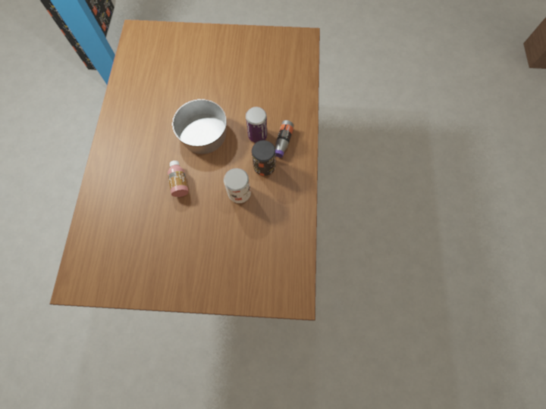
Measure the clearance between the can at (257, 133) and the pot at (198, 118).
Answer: 7 cm.
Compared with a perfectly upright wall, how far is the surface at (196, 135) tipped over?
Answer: 90 degrees.
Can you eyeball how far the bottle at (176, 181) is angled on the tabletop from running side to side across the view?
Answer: 75 degrees.
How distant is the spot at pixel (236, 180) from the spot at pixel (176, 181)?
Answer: 20 cm.
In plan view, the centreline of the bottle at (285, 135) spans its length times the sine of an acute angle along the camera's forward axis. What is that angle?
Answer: 74 degrees.
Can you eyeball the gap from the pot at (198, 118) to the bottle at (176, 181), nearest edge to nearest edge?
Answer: 6 cm.
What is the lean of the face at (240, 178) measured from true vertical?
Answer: 90 degrees.
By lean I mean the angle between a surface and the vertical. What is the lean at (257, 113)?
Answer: 90 degrees.
